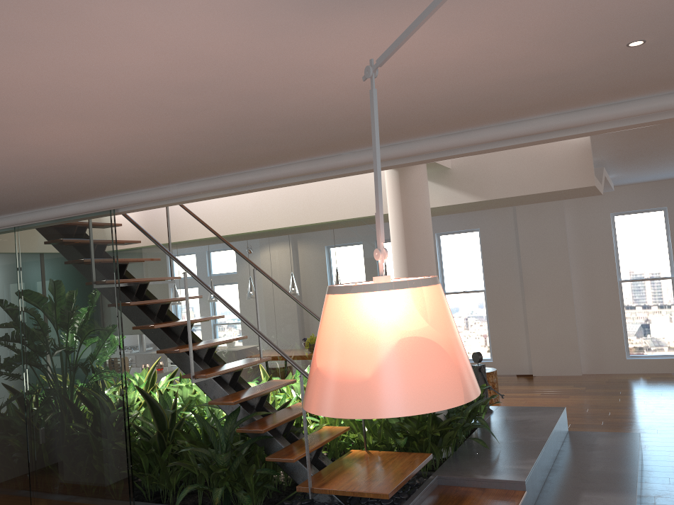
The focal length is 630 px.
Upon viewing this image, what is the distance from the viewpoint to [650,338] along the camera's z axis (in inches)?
356

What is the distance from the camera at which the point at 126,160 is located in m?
2.90

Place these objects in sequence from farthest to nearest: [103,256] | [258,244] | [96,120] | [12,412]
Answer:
[258,244] > [12,412] > [103,256] > [96,120]

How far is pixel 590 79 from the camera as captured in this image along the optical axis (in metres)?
2.24

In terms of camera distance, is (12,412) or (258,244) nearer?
(12,412)

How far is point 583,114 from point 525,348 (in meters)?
7.61

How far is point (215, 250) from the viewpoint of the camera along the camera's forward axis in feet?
22.0

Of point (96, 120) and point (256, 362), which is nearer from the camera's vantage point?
point (96, 120)

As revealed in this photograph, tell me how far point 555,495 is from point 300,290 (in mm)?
2983

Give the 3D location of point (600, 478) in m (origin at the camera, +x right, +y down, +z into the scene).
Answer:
(1.87, 1.60, 4.47)

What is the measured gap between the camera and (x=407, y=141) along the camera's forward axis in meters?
3.02

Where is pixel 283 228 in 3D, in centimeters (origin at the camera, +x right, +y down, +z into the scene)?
(-53, -24, 624)

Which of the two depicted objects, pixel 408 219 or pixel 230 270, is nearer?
pixel 408 219

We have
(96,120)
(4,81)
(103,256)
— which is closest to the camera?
(4,81)

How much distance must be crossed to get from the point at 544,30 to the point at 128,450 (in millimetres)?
3482

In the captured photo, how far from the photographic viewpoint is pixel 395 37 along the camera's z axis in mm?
1683

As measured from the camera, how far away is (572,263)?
9431 millimetres

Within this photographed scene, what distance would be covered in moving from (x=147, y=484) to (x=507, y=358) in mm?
6882

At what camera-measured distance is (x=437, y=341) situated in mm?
1159

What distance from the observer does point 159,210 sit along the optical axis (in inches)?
270

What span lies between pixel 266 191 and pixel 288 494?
3.05 meters

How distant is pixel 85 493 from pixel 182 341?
3.74ft

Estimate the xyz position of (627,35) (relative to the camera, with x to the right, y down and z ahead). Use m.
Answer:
(0.84, -0.63, 1.82)
